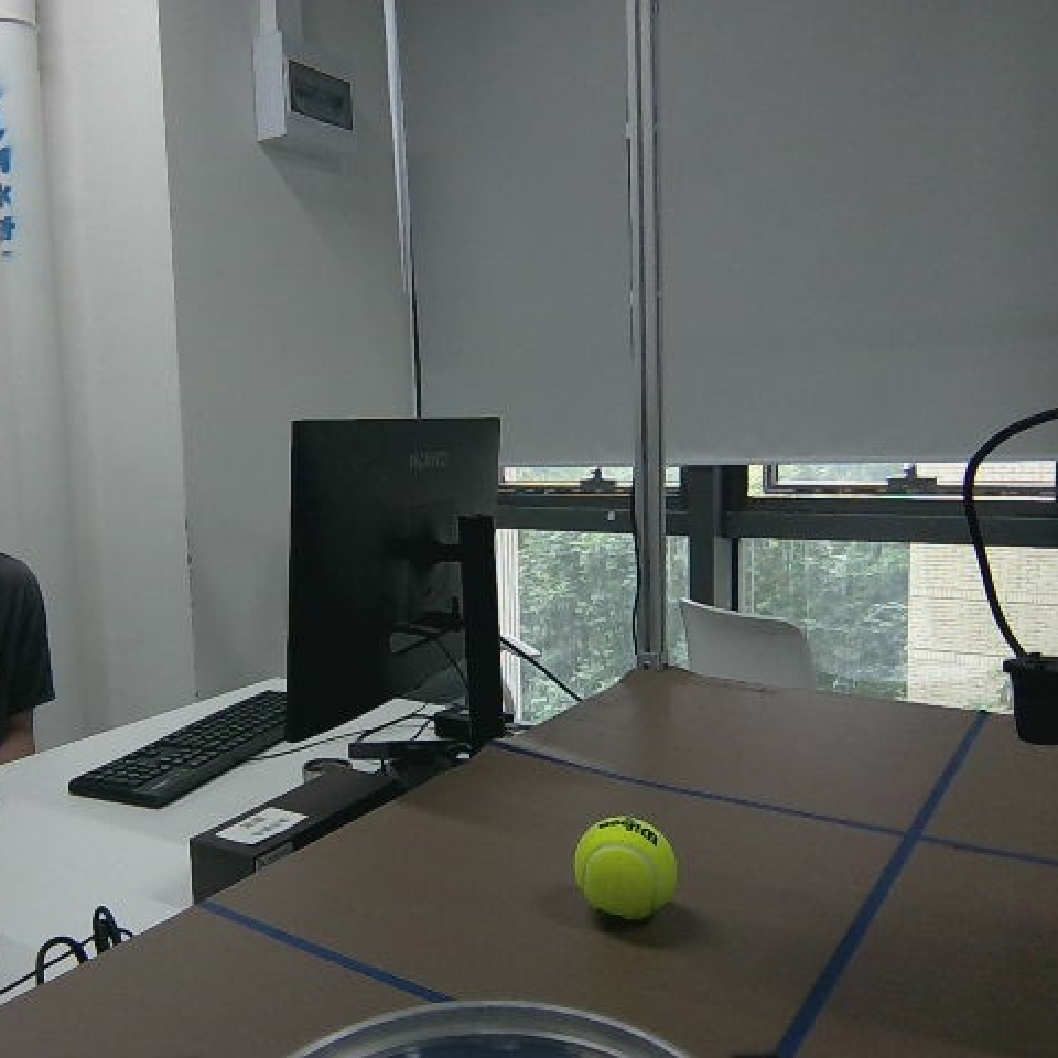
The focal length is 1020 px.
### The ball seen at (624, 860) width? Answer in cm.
It's about 6.7 cm across.

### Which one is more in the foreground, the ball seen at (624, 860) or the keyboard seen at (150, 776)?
The ball is closer to the camera.

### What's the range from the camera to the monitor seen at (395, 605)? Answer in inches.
It's 45.3 in away.

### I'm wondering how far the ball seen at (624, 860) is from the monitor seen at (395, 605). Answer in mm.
About 515 mm.

